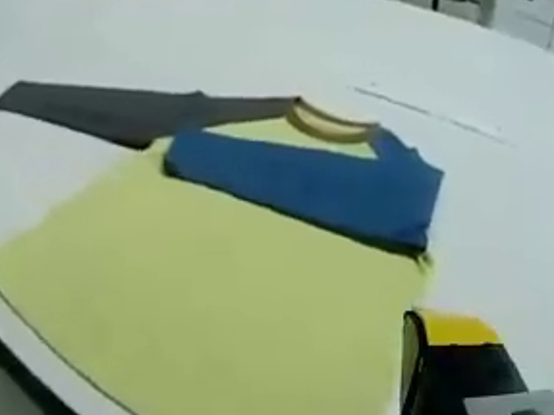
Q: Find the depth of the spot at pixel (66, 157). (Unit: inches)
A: 17.6
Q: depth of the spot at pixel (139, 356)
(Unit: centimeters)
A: 28.8
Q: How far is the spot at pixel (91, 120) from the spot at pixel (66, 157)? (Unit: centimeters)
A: 8.1
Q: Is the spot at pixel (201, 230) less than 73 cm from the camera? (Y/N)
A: Y
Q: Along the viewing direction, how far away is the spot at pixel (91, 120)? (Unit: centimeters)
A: 50.3
